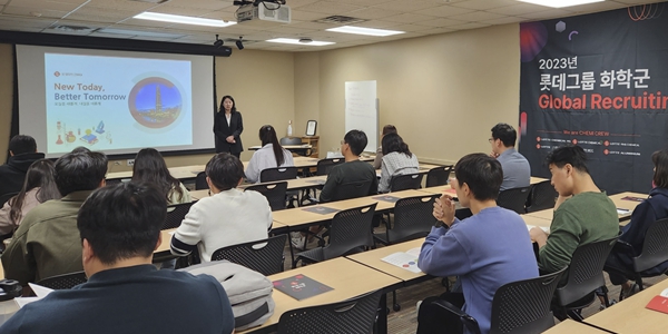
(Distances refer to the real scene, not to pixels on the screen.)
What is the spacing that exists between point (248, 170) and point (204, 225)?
3.27m

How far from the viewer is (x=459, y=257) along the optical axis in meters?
2.07

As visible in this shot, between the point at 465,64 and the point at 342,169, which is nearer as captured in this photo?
the point at 342,169

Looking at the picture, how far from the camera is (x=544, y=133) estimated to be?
22.9ft

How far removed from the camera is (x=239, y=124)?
7934mm

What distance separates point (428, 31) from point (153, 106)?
16.5 ft

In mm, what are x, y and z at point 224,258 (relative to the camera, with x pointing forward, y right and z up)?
(2465, -539, -452)

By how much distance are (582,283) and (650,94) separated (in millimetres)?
4309

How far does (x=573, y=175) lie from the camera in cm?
275

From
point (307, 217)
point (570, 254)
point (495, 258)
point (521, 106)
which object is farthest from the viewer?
point (521, 106)

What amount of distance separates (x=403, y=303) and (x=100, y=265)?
9.84 ft

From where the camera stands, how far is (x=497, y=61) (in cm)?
741

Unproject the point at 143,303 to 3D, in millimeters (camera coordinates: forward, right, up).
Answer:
(1147, -437, -312)

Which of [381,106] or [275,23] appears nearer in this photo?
[275,23]

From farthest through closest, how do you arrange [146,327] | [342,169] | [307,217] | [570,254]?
[342,169], [307,217], [570,254], [146,327]

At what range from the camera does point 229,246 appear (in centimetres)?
244

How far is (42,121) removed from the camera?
814 centimetres

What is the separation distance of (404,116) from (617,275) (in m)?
5.93

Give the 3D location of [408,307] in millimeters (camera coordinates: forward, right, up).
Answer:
(3787, 559, -1064)

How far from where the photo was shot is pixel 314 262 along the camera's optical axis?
3396 millimetres

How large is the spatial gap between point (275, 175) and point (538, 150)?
3853mm

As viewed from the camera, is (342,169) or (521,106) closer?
(342,169)

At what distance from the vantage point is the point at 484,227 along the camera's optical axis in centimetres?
204
